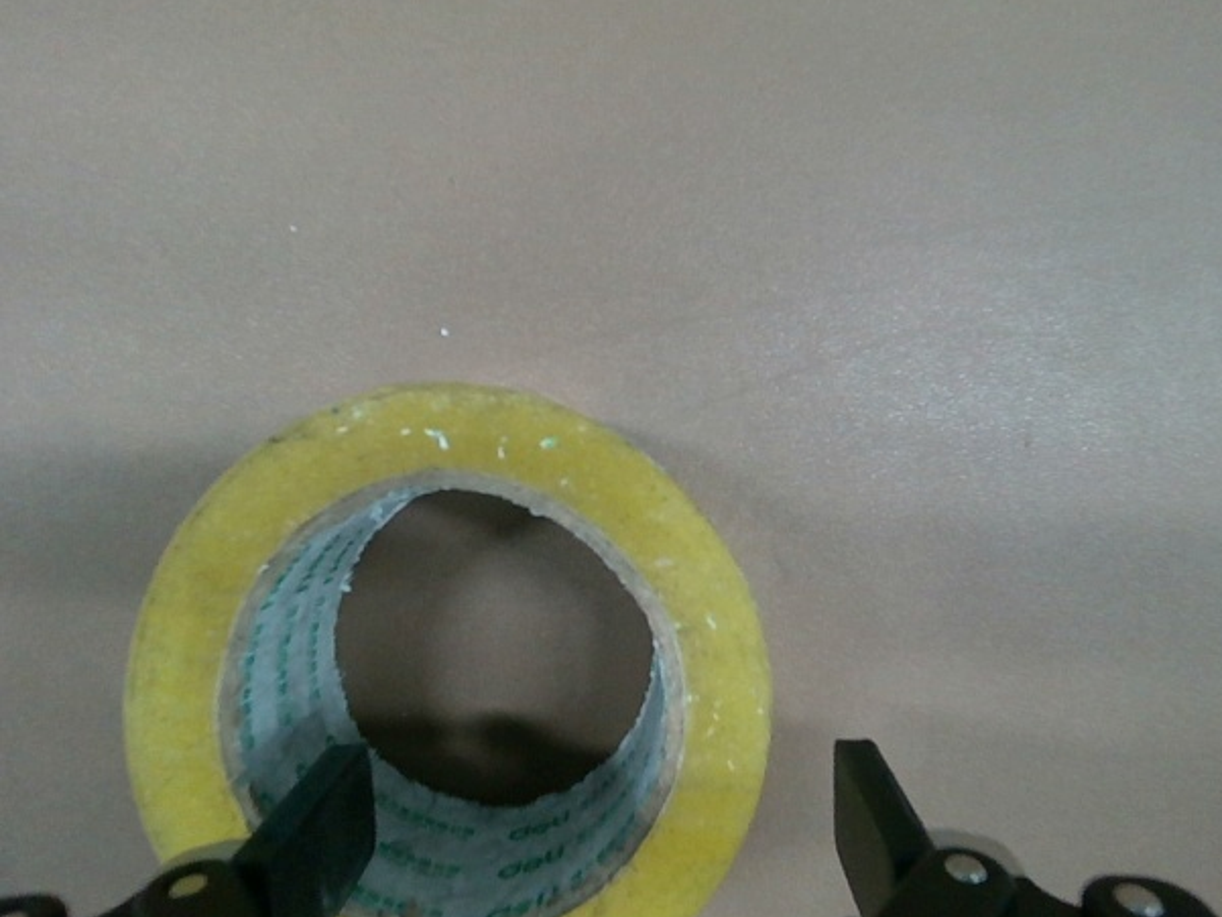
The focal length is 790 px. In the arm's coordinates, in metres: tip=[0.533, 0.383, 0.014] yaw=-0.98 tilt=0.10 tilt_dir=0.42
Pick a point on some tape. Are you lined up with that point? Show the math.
Tape: pixel (602, 865)
Where the gripper would land: (606, 733)
Gap right in the picture ≈ 0.001 m
Gap up in the picture ≈ -0.011 m
Picture right, in the arm's axes = (cos(yaw), sin(yaw)) = (cos(-0.98), sin(-0.98)) = (0.557, -0.830)
Picture up, in the arm's axes = (-sin(yaw), cos(yaw)) = (0.830, 0.557)
Move = gap right * picture right + gap up * picture up = 0.001 * (0.557, -0.830) + (-0.011) * (0.830, 0.557) = (-0.009, -0.007) m
Goal = tip + move = (0.533, 0.383) + (-0.009, -0.007) = (0.524, 0.376) m
Distance to move = sqrt((-0.009)^2 + (-0.007)^2) = 0.011 m
Lined up (within 0.02 m)? 0.011 < 0.02, so yes
